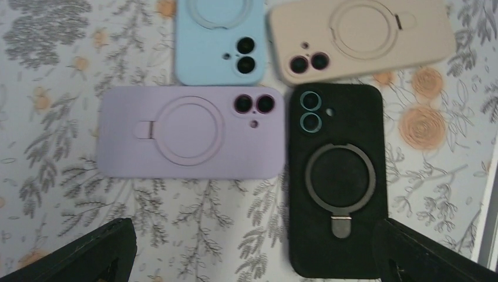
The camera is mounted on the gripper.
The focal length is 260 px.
Prompt: How far is the lilac case at 175,133 to the dark phone case at 327,257? In millimetres, please.
Response: ~150 mm

Prompt: Can you tell whether the lilac case at 175,133 is broader than 30 mm?
Response: Yes

Prompt: Tell me the distance between the camera and the lilac case at 175,133. In millimetres, please.
Response: ~204 mm

Prompt: How long is the lilac case at 175,133 physically? In millimetres, please.
Response: ~154 mm

